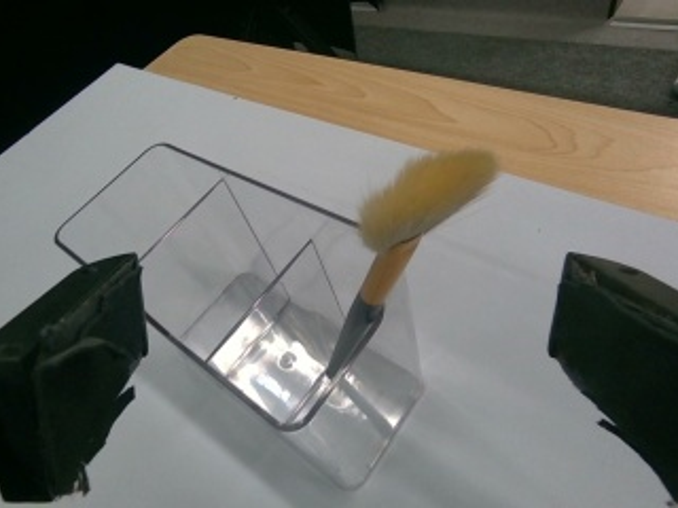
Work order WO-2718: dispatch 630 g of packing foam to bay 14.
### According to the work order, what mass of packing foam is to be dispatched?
630 g

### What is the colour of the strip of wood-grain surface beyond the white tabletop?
The strip of wood-grain surface is light brown.

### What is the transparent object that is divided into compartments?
It is a clear plastic organiser.

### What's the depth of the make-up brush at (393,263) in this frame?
10.6 cm

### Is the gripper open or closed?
It is open.

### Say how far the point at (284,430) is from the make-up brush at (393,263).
5.6 cm

